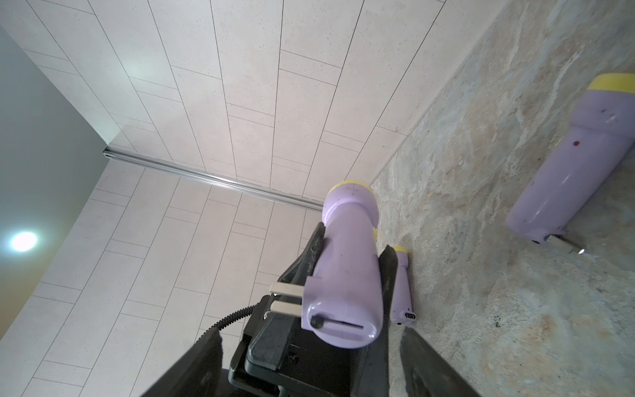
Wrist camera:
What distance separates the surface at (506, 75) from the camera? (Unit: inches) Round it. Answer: I'd say 12 in.
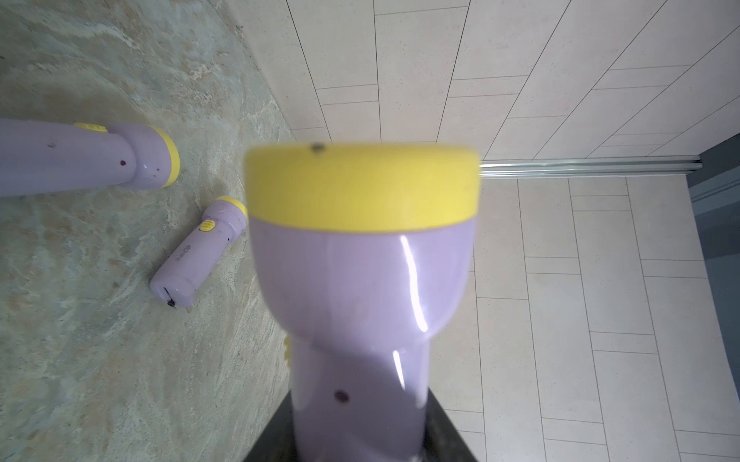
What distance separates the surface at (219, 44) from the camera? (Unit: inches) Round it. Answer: I'd say 13 in.
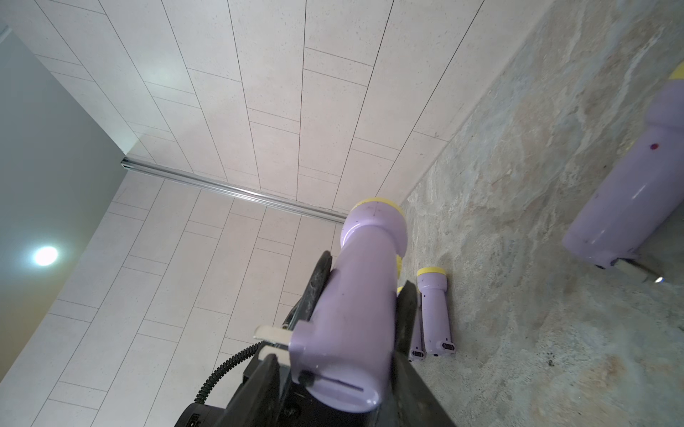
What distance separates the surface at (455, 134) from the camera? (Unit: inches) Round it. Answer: I'd say 20 in.
